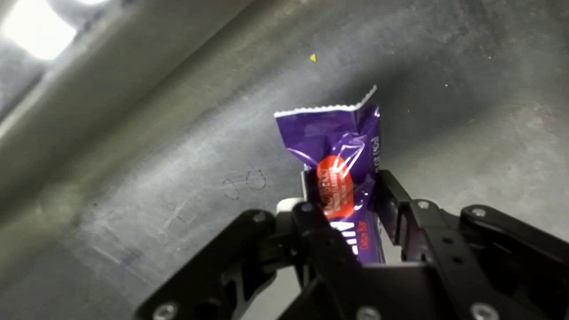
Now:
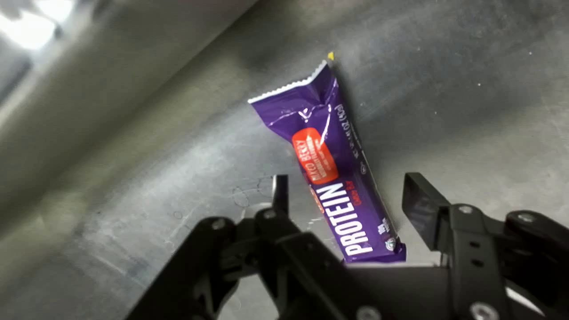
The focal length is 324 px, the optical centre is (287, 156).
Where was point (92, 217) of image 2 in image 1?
[89, 209]
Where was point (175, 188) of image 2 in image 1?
[168, 181]
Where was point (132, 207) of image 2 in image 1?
[127, 199]
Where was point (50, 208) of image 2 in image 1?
[48, 200]
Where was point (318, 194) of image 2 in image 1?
moved
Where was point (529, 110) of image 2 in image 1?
[490, 109]
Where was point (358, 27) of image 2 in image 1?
[337, 32]
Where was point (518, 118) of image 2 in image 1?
[481, 115]
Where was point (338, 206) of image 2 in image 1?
moved
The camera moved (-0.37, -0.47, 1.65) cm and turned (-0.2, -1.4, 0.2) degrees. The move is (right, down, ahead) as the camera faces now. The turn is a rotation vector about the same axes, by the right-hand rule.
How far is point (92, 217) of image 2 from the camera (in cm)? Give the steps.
Same point in image 1: (89, 209)
Lens distortion: small
Corrected for the turn = (89, 209) rotated by (0.2, 1.4, -0.2) degrees = (100, 208)
Shift in y = 208 − 217 = -9 px, too small to triangulate
Estimated depth ≈ 25.0 cm
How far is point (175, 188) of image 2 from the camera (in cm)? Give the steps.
Same point in image 1: (168, 181)
Lens distortion: small
Corrected for the turn = (168, 181) rotated by (0.2, 1.4, -0.2) degrees = (177, 180)
Shift in y = 180 − 188 = -8 px, too small to triangulate
Estimated depth ≈ 23.7 cm
